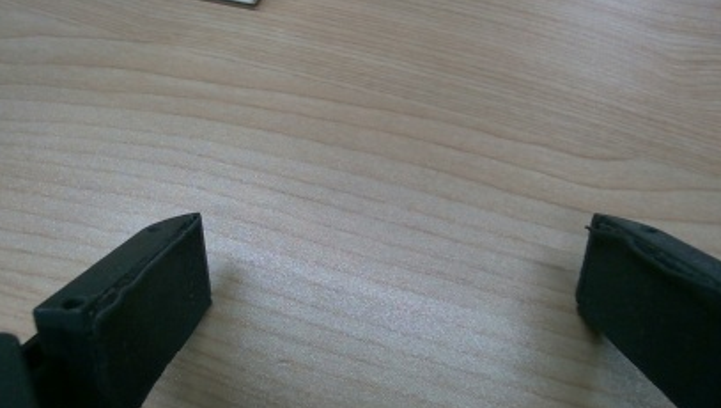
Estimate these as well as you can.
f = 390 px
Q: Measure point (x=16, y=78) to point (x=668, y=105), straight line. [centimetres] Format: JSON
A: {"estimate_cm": 21.6}
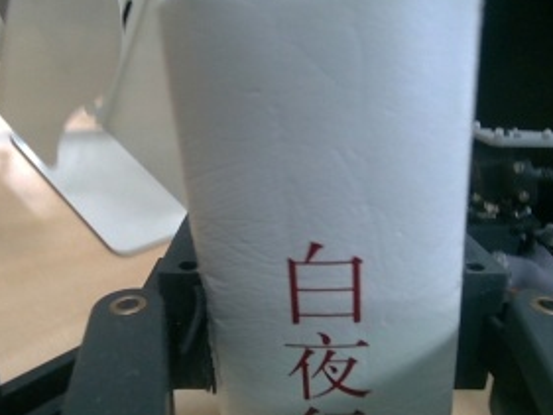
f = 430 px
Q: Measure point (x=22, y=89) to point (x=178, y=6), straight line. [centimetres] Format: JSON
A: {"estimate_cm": 26.6}
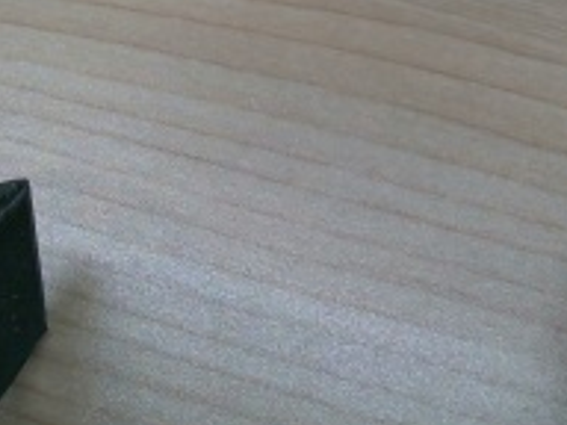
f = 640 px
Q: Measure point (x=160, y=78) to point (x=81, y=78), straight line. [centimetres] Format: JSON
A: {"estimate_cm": 1.5}
